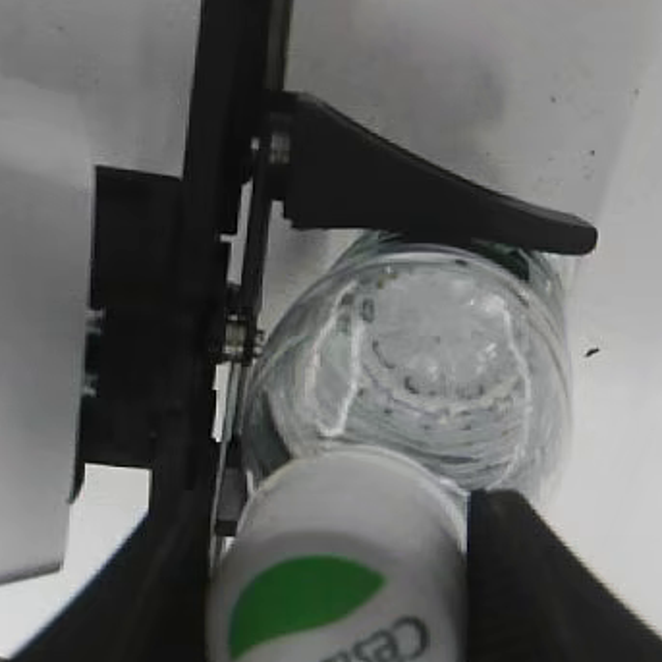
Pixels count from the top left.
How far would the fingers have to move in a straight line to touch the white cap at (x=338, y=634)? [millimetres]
About 15 millimeters.
